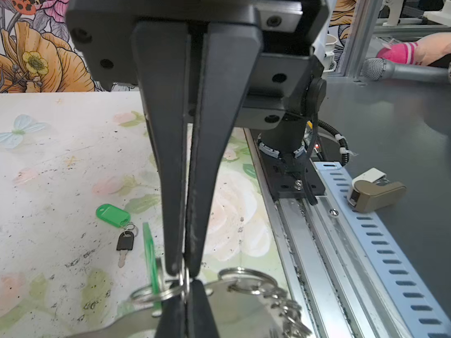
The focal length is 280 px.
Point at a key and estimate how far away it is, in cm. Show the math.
Position in the image: (126, 237)
Opposite edges: (120, 267), (127, 230)
Size in pixels = √((127 - 120)² + (267 - 230)²) = 38 px
Real size ≈ 4.0 cm
Distance = focal length · real size / size in pixels = 280 · 4.0 / 38 = 29.5 cm
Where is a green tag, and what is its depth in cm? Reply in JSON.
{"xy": [110, 213], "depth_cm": 35.2}
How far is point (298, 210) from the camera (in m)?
0.352
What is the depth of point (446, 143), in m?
0.451
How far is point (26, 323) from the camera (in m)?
0.252
